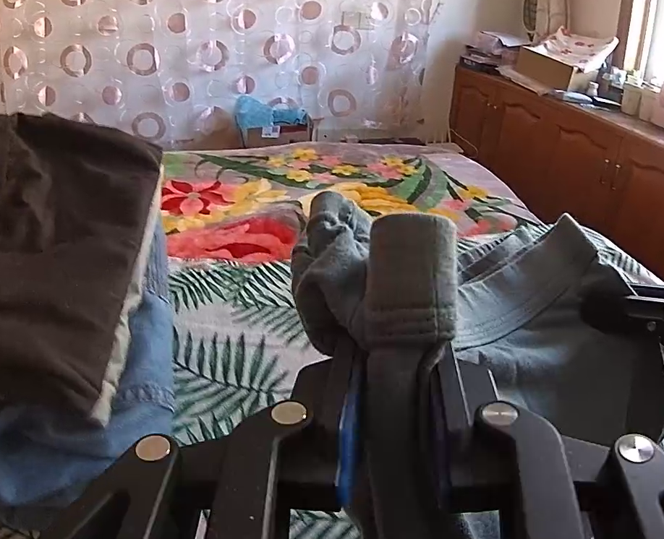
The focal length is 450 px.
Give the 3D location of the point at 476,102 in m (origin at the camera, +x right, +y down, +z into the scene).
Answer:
(0.700, -0.817, 2.008)

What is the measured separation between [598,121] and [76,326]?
1.686 metres

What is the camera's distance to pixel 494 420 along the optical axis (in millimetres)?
75

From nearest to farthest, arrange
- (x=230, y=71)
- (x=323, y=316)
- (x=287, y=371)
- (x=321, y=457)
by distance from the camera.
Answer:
(x=321, y=457) → (x=323, y=316) → (x=287, y=371) → (x=230, y=71)

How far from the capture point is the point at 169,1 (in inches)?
62.54

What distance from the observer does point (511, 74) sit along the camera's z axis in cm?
177.7

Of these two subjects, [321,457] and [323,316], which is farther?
[323,316]

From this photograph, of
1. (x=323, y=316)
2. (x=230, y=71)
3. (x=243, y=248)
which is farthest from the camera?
(x=230, y=71)

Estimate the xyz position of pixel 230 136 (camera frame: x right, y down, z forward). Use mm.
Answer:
(-490, -609, 2006)

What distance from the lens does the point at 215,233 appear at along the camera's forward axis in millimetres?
975

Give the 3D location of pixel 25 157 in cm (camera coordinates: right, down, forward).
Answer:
(-22.4, -7.1, 25.9)

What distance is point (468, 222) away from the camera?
108.1cm

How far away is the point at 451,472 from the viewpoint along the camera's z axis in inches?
2.77

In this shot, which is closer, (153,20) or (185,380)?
(185,380)

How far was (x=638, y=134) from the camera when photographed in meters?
1.203

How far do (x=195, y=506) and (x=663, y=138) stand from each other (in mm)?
1676

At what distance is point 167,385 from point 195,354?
9.5cm

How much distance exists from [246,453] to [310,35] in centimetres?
209.2

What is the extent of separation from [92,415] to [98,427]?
0.034 feet

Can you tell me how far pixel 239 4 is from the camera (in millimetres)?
1687

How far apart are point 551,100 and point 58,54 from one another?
2.153m

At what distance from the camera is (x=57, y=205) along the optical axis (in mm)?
265

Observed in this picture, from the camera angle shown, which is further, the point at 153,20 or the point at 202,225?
the point at 153,20
